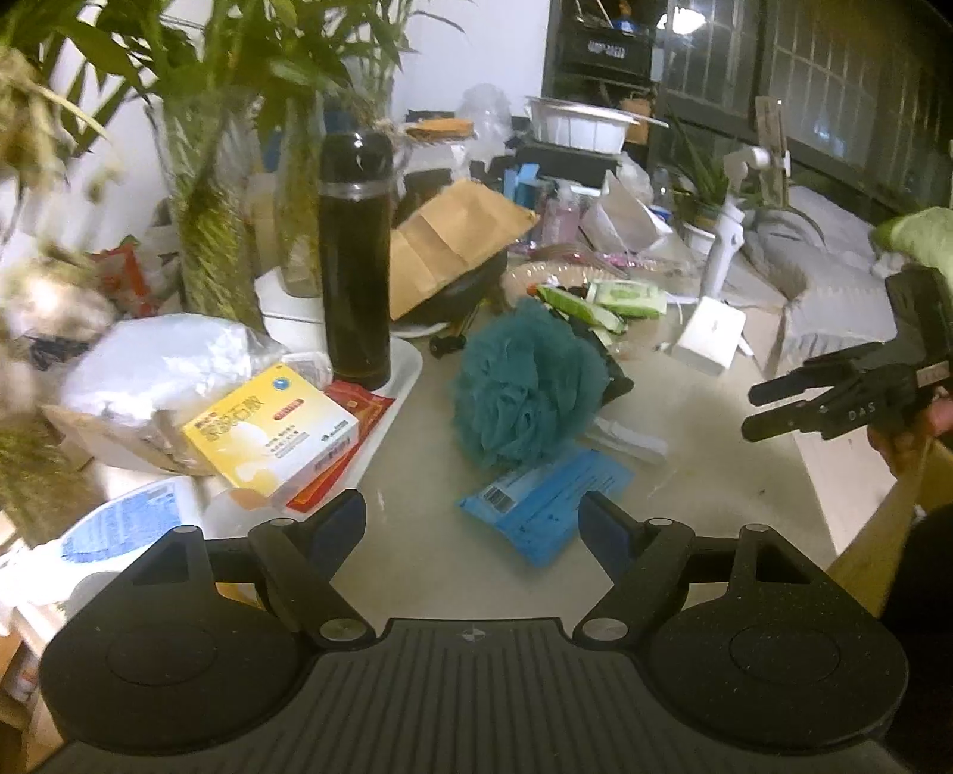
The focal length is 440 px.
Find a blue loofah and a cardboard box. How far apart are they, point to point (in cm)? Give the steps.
Blue loofah: at (530, 385), depth ~ 30.2 cm
Cardboard box: at (276, 431), depth ~ 31.2 cm
Gap in the image plane ~ 19.2 cm
Depth gap = 31.2 - 30.2 = 1.0 cm
Distance = sqrt(gap in the image plane**2 + depth gap**2) = sqrt(19.2**2 + 1.0**2) = 19.2 cm
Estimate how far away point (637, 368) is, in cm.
49.7
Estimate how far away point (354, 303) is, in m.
0.37
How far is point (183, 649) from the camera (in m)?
0.05
